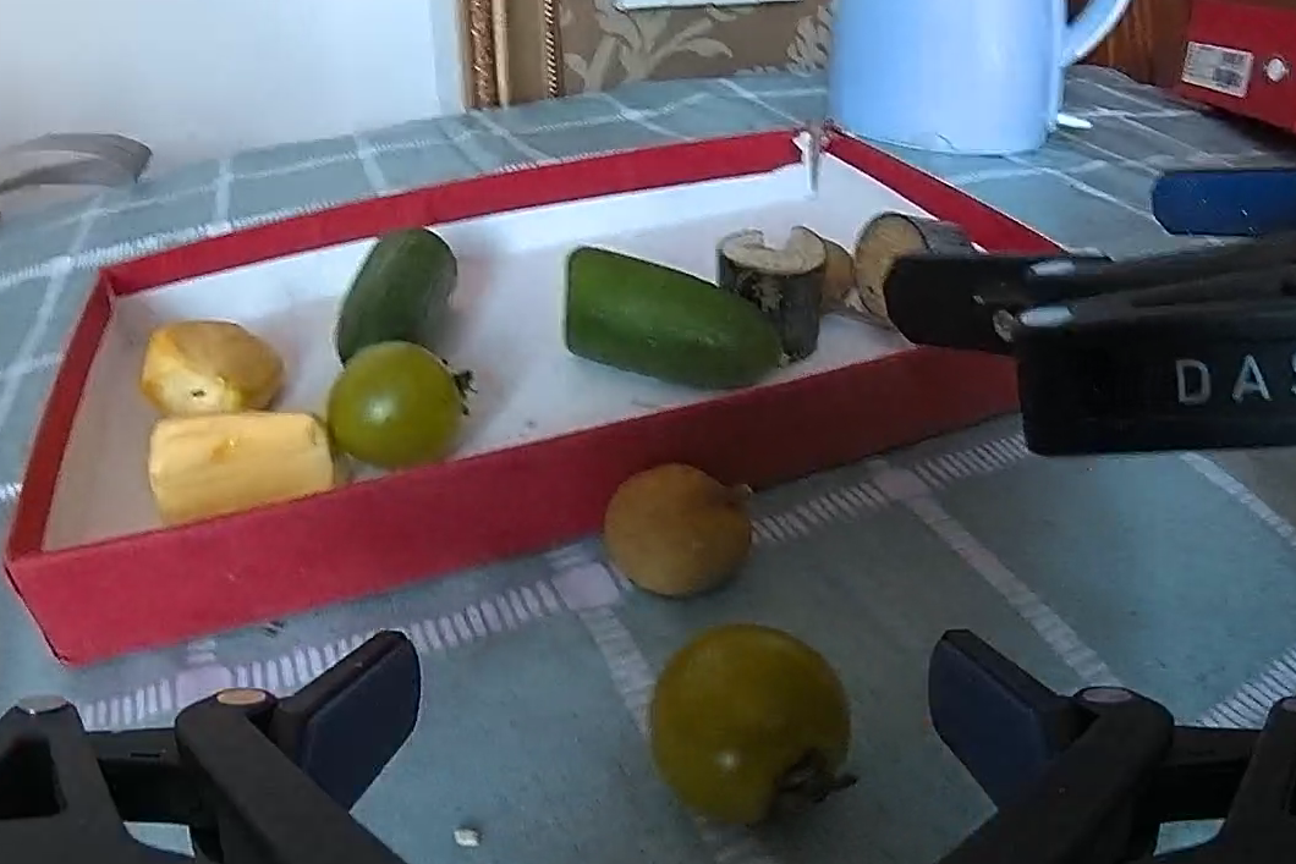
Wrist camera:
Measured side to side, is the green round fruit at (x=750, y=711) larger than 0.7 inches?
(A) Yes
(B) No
A

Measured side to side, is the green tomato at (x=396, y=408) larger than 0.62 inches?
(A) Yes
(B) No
A

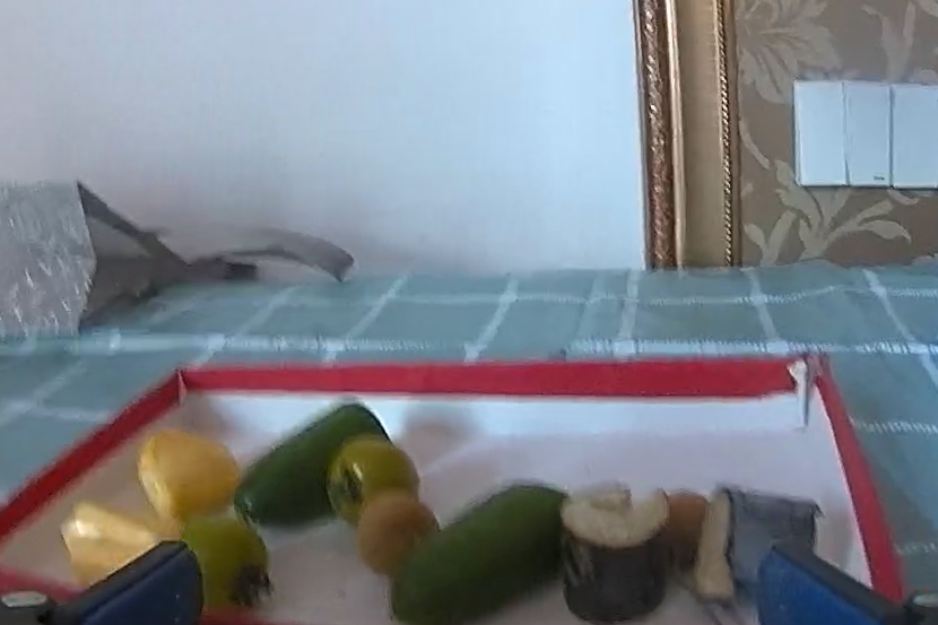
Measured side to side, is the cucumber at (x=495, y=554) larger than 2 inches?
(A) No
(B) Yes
A

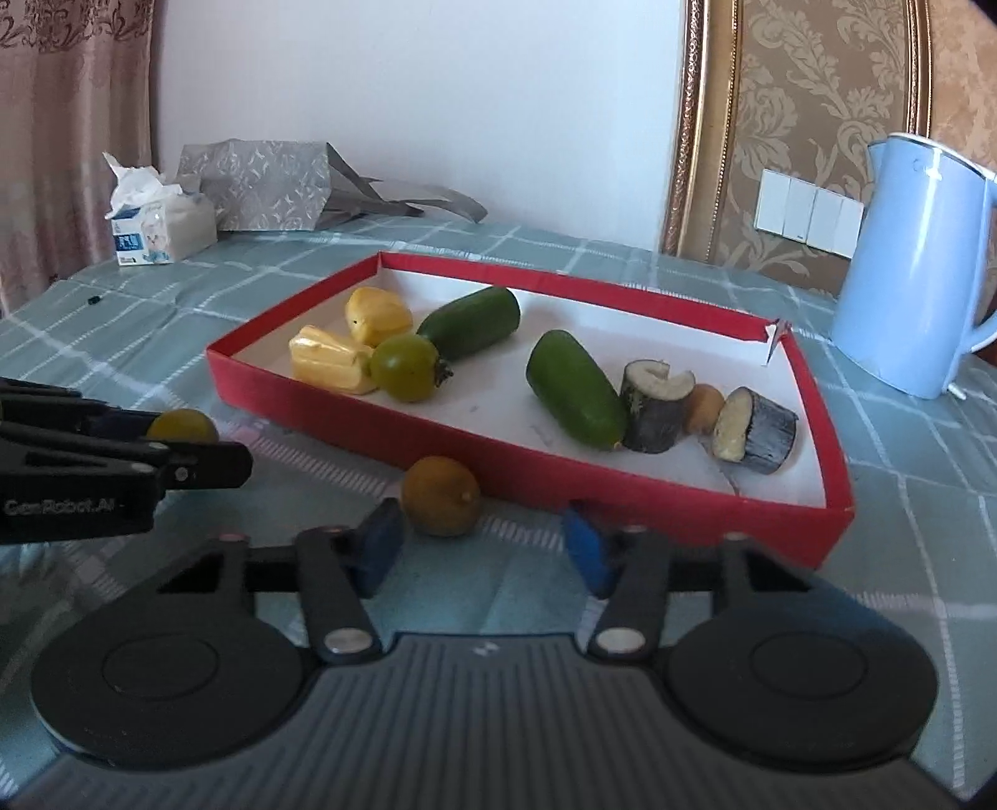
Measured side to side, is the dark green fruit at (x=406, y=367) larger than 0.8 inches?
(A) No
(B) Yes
B

